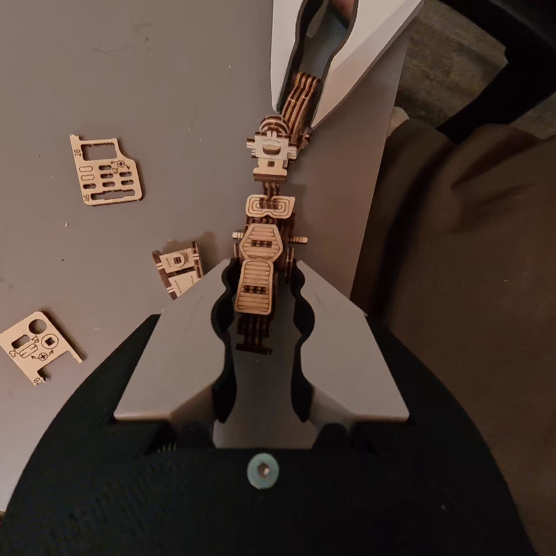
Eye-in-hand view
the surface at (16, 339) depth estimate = 122 millimetres
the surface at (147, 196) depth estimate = 148 millimetres
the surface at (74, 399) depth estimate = 64 millimetres
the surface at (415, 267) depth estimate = 184 millimetres
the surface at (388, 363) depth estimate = 77 millimetres
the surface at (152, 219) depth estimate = 148 millimetres
